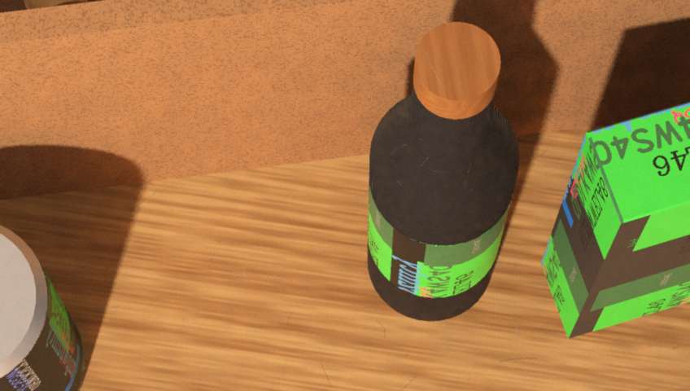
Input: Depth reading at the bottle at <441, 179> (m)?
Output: The camera sees the bottle at <441, 179> at a depth of 0.649 metres.
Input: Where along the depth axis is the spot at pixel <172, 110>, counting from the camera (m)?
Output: From the lens, the spot at pixel <172, 110> is about 0.748 metres away.
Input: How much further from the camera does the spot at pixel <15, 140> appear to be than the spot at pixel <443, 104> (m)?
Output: Along the viewing axis, the spot at pixel <15, 140> lies beyond the spot at pixel <443, 104> by 0.162 metres.
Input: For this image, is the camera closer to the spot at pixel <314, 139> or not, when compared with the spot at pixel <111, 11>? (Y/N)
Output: N
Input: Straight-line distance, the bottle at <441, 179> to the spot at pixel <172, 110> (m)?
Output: Going straight from the bottle at <441, 179> to the spot at pixel <172, 110> covers 0.153 metres.
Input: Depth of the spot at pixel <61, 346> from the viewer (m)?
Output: The distance from the camera to the spot at pixel <61, 346> is 0.732 metres.
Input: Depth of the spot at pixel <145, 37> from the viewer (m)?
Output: In camera coordinates, the spot at pixel <145, 37> has a depth of 0.676 metres.
